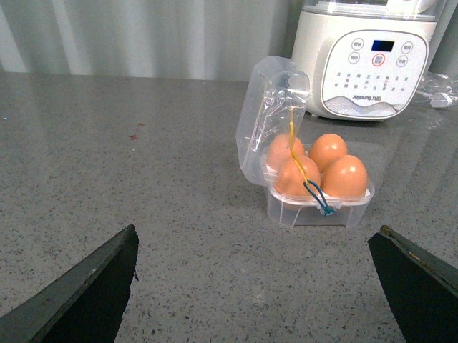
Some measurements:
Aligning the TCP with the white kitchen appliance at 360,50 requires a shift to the right.
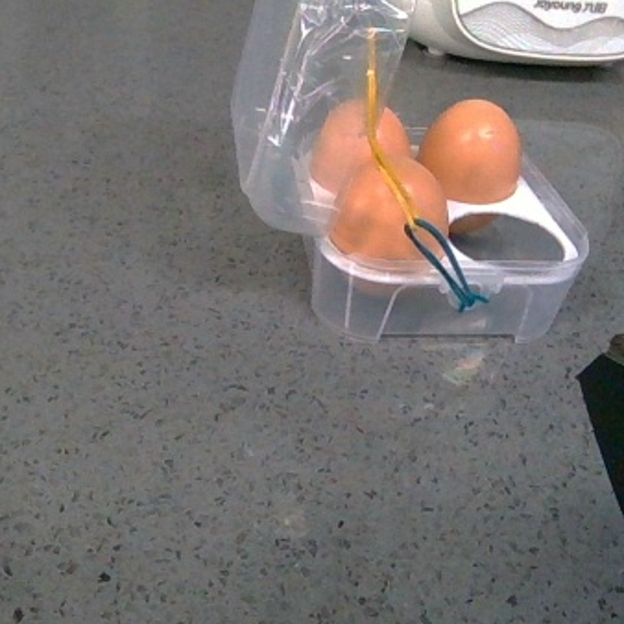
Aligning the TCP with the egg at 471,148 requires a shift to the right.
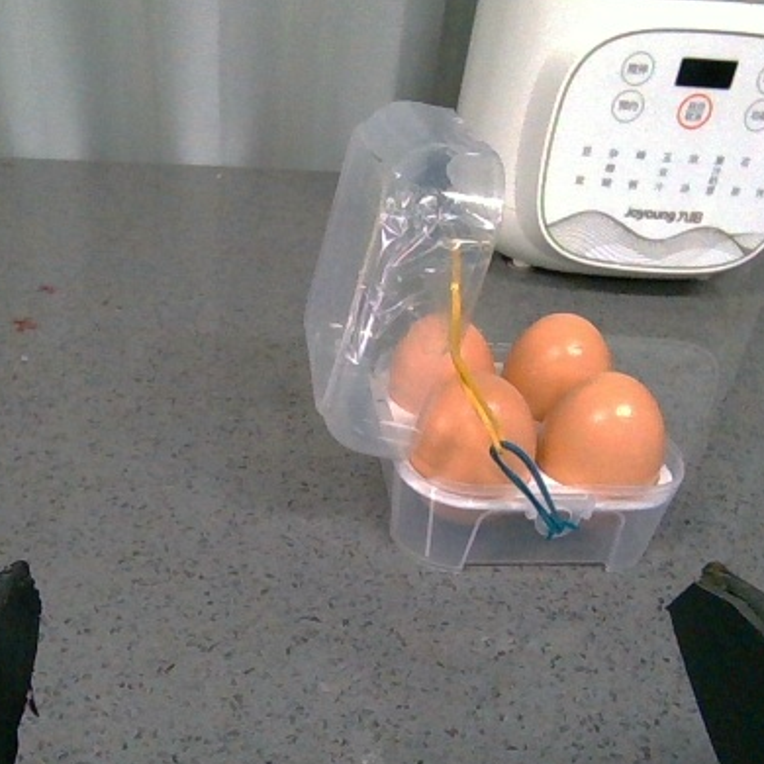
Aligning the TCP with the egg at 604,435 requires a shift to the right.
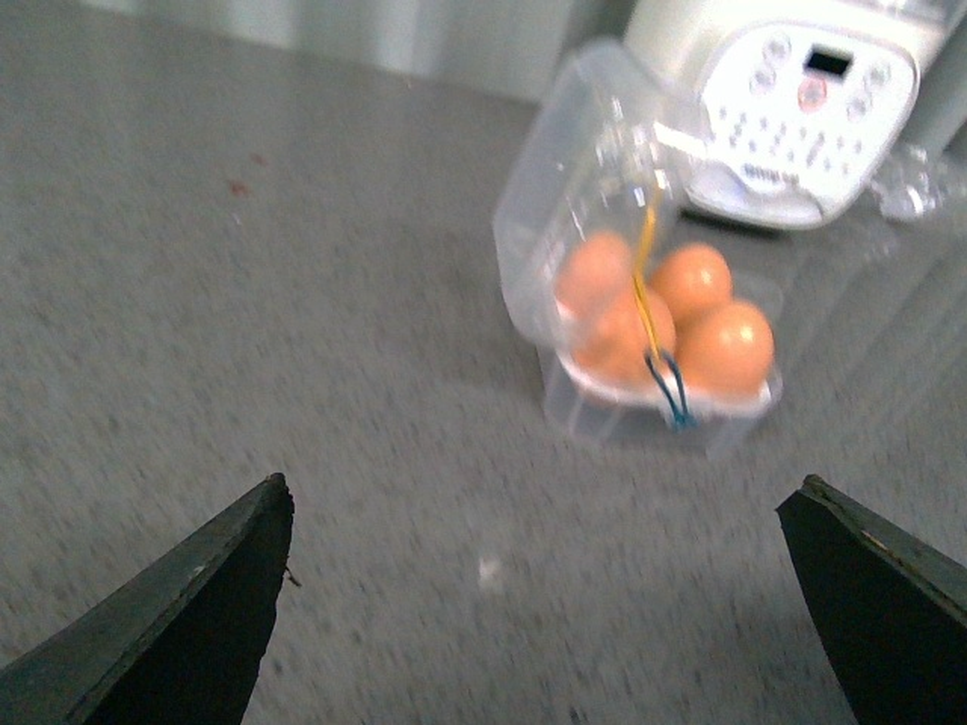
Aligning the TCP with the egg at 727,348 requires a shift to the right.
